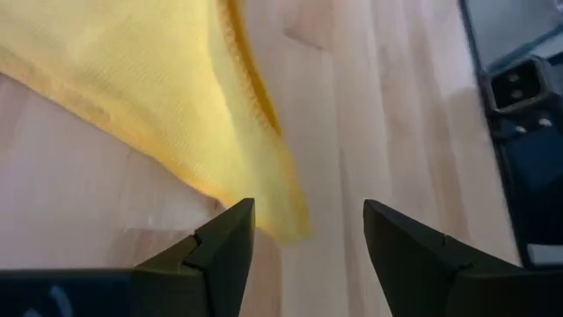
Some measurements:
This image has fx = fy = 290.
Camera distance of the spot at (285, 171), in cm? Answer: 17.5 cm
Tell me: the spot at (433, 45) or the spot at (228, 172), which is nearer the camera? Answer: The spot at (228, 172)
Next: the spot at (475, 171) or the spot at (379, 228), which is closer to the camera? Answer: The spot at (379, 228)
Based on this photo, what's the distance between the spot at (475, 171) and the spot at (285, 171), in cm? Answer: 19.5 cm
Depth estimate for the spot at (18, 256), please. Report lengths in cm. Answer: 11.4 cm
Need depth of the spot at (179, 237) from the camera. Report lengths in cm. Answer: 14.1 cm
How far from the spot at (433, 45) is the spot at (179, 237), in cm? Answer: 29.8 cm
